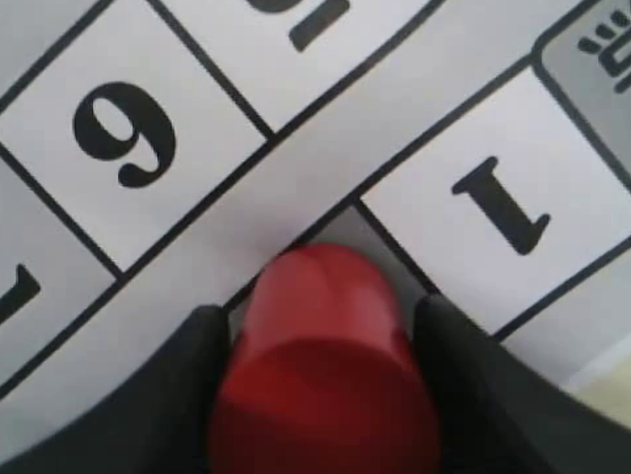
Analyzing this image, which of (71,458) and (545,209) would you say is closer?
(71,458)

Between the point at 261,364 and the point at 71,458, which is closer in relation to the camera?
the point at 71,458

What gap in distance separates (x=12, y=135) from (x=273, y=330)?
0.262ft

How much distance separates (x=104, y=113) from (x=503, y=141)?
0.086 metres

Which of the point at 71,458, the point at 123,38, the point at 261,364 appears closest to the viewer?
the point at 71,458

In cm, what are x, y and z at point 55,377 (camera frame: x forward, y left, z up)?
(15.0, 6.0, -3.2)

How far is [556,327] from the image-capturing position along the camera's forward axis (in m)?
0.148

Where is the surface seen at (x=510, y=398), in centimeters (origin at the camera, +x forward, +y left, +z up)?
(8.2, -2.4, -2.0)

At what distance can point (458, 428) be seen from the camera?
93mm

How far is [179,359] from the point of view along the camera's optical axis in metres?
0.094

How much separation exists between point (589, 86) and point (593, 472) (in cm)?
9.7

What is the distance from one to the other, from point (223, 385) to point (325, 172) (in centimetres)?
6.0

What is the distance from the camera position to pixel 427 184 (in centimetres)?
14.2

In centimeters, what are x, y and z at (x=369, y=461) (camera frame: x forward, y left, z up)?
(9.7, -0.8, -3.3)

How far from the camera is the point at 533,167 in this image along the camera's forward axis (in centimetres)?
14.1

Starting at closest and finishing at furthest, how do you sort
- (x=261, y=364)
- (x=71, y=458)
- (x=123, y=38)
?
(x=71, y=458) → (x=261, y=364) → (x=123, y=38)

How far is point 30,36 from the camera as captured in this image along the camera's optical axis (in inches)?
5.30

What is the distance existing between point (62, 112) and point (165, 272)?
0.042 meters

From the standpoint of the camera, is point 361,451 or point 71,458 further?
point 361,451

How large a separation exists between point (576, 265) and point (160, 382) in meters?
0.098

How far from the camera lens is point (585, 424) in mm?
75

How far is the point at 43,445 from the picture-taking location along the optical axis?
0.240ft

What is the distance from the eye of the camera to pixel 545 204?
14.3 centimetres
